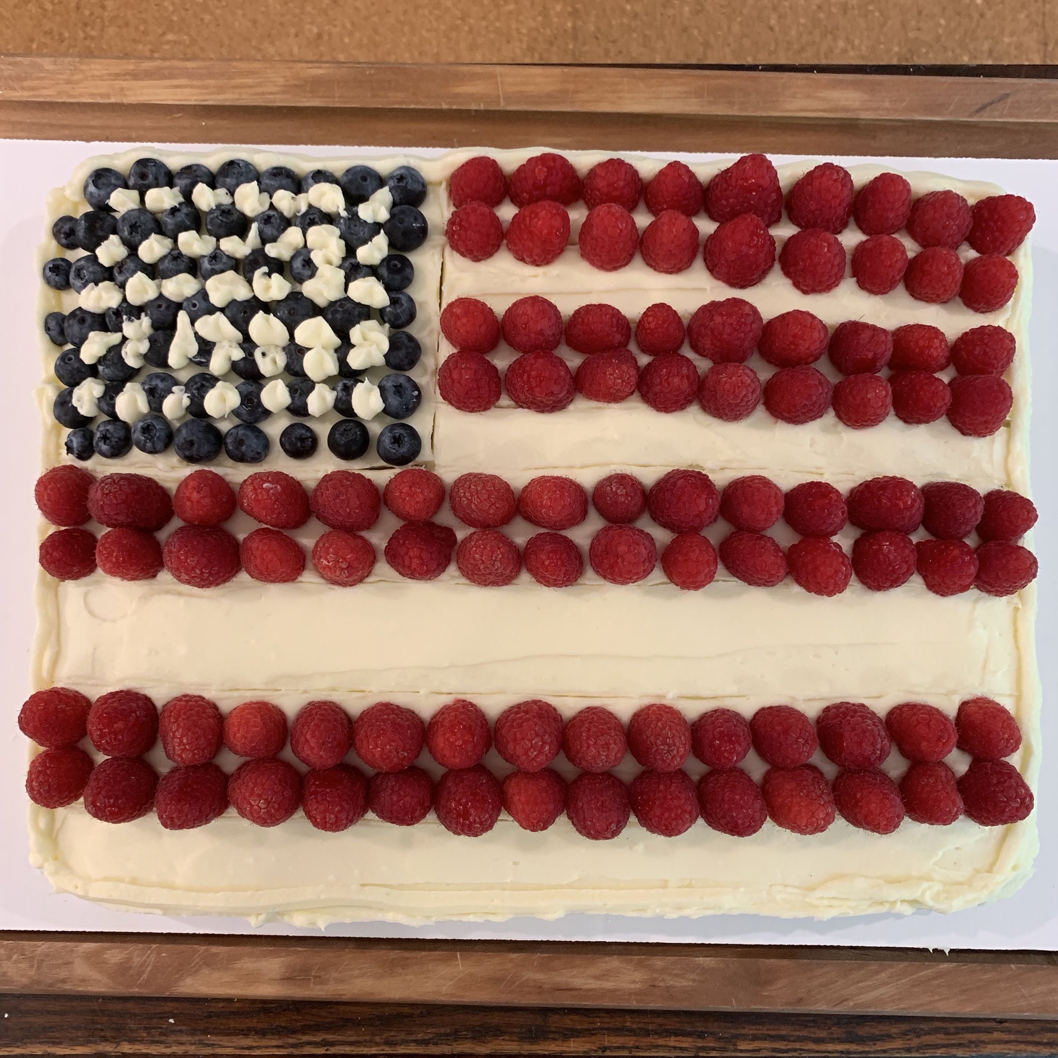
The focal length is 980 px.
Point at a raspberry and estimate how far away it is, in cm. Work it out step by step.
Pixel: (129, 502)
Edge pixels: (88, 495), (172, 509)
Span in the image = sqrt((172 - 88)**2 + (509 - 495)**2) = 85 px
Physical span ~ 2.6 cm
Depth = focal length * physical span / span in the image = 980 * 2.6 / 85 = 30.0 cm
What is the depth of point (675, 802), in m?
0.295
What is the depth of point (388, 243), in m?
0.318
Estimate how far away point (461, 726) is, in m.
0.295
